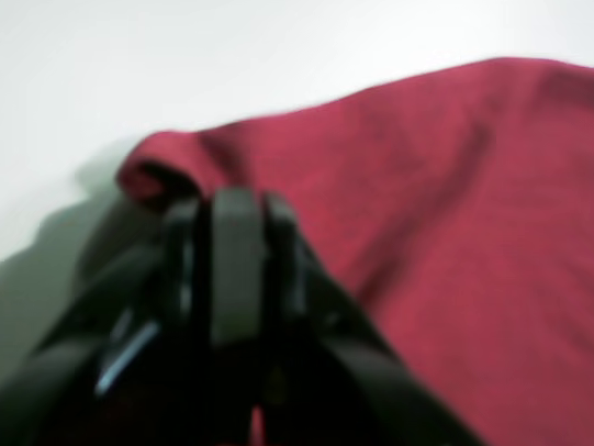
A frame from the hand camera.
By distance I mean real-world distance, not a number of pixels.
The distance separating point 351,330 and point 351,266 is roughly 7.2 cm.
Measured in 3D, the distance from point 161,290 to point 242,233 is 1.8 cm.
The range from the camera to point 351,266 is 15.9 cm.
